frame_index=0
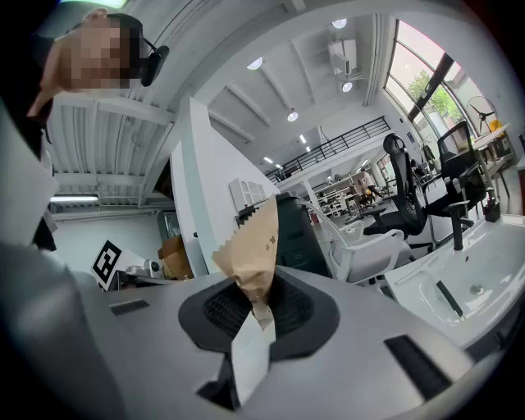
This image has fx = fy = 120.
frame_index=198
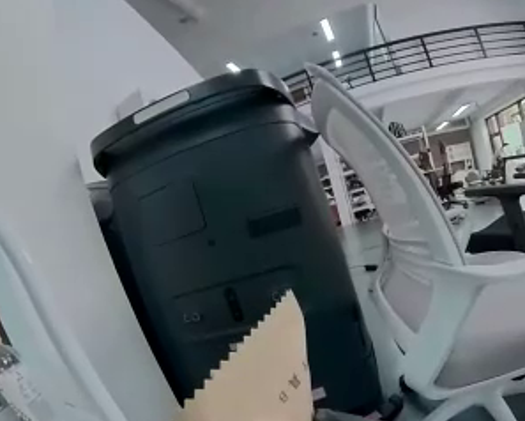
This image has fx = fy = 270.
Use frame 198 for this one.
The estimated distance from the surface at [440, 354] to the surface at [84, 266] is 2 feet.
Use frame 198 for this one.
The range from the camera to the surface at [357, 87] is 15 feet.
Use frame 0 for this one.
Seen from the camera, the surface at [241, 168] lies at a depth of 10 feet.
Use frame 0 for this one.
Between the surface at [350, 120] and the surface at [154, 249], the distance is 27 feet.
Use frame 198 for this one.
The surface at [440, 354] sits 1 foot from the camera.
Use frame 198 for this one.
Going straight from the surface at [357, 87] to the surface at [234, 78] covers 16 feet.
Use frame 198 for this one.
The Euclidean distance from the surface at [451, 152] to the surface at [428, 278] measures 19 feet.
